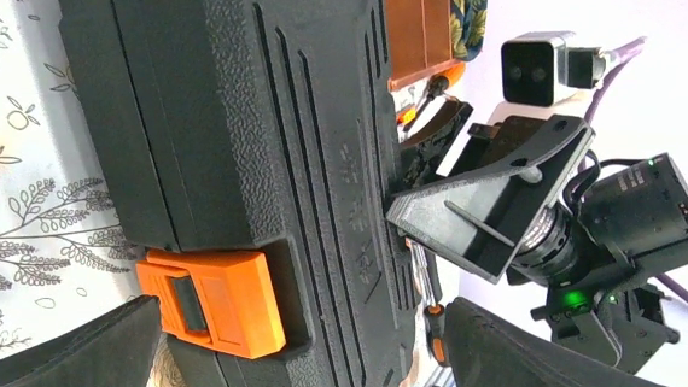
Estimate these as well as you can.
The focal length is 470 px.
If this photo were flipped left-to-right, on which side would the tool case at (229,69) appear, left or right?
Right.
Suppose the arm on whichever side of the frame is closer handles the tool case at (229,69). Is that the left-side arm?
Yes.
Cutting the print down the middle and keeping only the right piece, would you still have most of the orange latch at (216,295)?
No.
